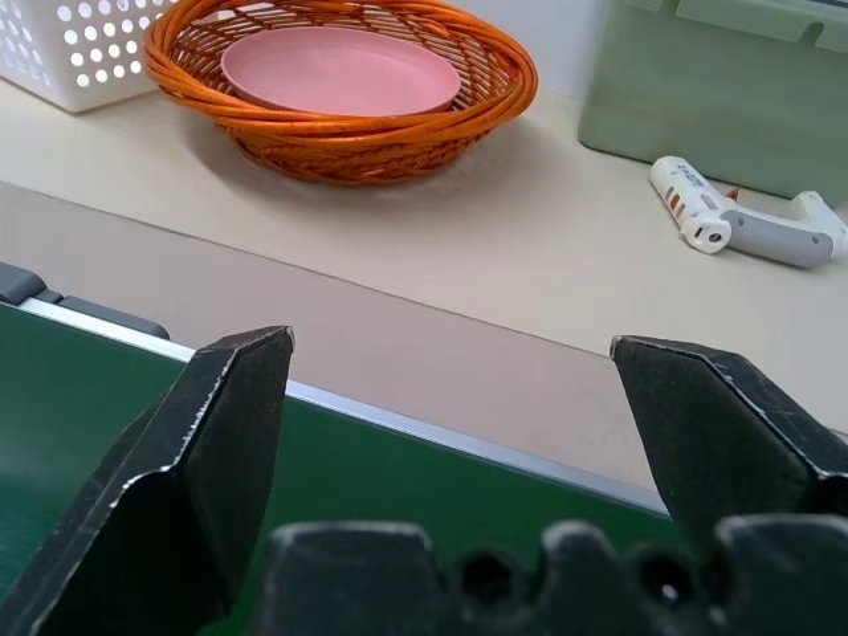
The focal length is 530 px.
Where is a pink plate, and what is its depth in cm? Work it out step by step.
Pixel: (313, 69)
Edges: (221, 59), (460, 83)
Size in pixels = √((460 - 221)² + (83 - 59)²) = 240 px
Actual size ≈ 17.3 cm
Distance from the camera = focal length · actual size / size in pixels = 530 · 17.3 / 240 = 38.2 cm
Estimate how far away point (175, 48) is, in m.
0.346
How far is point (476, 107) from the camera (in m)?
0.305
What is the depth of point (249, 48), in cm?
39.1
